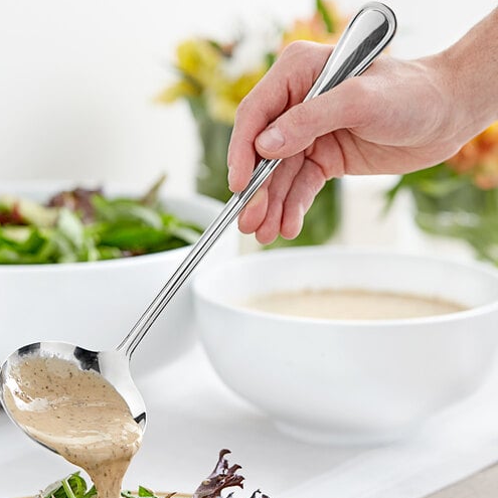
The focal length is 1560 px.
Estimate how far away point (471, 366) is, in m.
0.784
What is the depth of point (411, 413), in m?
0.782
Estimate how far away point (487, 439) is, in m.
0.810
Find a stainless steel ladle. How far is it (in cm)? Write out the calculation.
Pixel: (118, 361)
Endpoints: (27, 434), (392, 14)
Span in pixels = √((392 − 27)² + (434 − 14)²) = 556 px
Real span ≈ 25.5 cm
Depth = focal length × real span ÷ span in pixels = 1560 × 25.5 ÷ 556 = 71.5 cm
